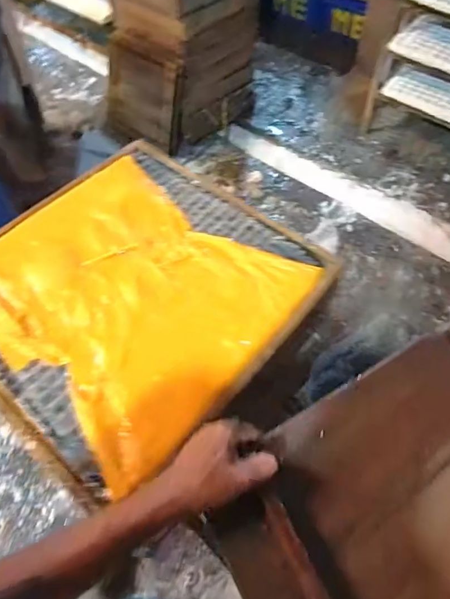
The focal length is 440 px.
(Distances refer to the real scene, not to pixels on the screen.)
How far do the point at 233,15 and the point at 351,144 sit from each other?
3.060 feet

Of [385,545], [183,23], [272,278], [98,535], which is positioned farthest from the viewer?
[183,23]

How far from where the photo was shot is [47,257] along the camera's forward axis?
787mm

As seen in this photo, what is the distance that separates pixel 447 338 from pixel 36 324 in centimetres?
64.4

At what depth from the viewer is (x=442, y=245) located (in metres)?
1.97

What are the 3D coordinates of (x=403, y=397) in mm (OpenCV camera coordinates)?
(249, 134, 624)

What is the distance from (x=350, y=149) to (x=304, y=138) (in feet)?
0.90

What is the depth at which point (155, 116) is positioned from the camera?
2.16 metres

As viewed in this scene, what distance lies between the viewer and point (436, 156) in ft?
7.63

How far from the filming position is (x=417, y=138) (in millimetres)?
2373

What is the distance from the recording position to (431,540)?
58.0cm

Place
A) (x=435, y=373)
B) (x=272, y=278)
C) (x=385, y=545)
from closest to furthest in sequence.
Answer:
(x=385, y=545)
(x=435, y=373)
(x=272, y=278)

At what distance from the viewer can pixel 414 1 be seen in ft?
6.02

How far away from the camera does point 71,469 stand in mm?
614

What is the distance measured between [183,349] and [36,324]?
239mm

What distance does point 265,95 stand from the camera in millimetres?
2610

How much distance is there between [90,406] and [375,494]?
40.0 centimetres

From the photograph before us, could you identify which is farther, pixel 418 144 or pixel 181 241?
pixel 418 144

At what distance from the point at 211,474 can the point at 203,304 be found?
31.5 cm

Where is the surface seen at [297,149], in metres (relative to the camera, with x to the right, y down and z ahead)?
(0.416, -0.864, 2.426)

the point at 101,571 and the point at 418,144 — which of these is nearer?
the point at 101,571

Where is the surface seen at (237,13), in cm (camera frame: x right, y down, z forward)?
(6.5, -142.2, 204.2)

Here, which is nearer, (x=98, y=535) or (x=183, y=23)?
(x=98, y=535)
